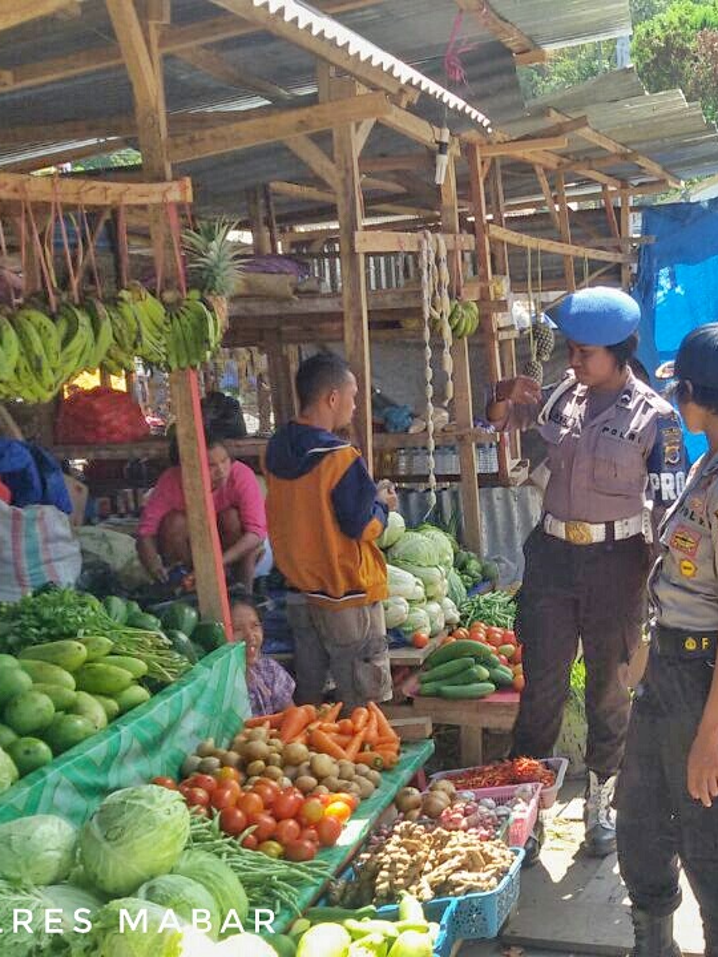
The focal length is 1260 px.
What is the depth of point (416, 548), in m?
6.578
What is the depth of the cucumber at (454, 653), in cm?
592.2
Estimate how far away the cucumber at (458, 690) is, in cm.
567.2
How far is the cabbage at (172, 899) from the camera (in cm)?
345.3
